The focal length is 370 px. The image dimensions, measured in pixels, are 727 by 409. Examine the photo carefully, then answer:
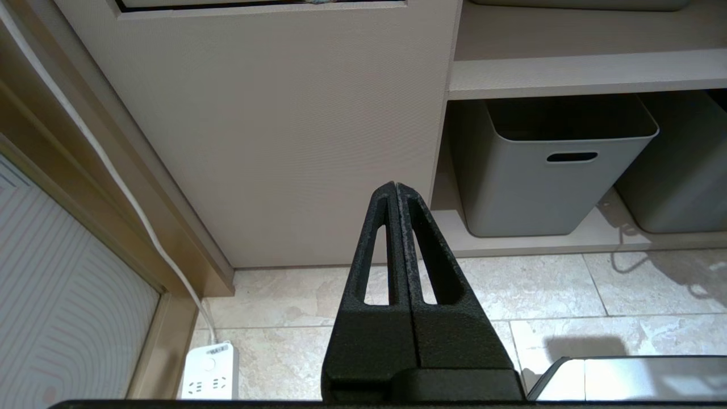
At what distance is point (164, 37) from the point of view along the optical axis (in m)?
0.397

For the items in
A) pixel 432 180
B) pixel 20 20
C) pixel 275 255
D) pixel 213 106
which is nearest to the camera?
pixel 20 20

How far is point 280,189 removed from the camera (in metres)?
0.604

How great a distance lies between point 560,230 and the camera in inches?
31.21

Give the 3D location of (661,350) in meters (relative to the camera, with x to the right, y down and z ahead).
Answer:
(0.571, 0.273, 0.700)

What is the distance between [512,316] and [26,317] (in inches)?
30.39

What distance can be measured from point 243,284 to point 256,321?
96mm

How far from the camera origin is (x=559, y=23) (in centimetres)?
57.3

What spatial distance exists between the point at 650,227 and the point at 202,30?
912 mm

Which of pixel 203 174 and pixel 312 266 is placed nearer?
pixel 203 174

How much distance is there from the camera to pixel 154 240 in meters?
0.538

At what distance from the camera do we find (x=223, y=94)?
1.497 ft

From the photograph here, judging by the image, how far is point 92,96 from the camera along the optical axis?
0.416m

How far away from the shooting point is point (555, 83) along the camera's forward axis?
19.08 inches

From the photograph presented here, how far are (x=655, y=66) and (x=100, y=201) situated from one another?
785 millimetres

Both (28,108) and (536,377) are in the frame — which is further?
(536,377)

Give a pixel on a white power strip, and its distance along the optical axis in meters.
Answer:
[210,372], 0.676 meters

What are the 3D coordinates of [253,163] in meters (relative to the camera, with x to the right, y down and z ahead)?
(-0.164, -0.067, 0.553)
